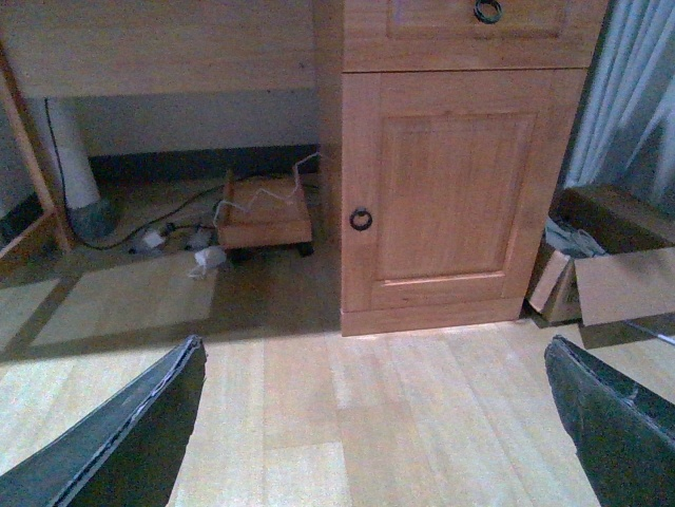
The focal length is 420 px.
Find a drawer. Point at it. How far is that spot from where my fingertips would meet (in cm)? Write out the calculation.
Where the fingertips would meet: pixel (370, 353), depth ≈ 10.0 cm
Drawer: pixel (390, 34), depth ≈ 62.7 cm
Ahead = object depth - fingertip depth = 62.7 - 10.0 = 52.7 cm
Right of the fingertips ≈ 7.2 cm
Down from the fingertips ≈ -35.9 cm
Straight-line distance = √(ahead² + right² + down²) = √(52.7² + 7.2² + (-35.9)²) = 64.2 cm
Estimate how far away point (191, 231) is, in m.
1.369
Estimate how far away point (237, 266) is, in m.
1.184
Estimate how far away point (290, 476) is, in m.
0.645
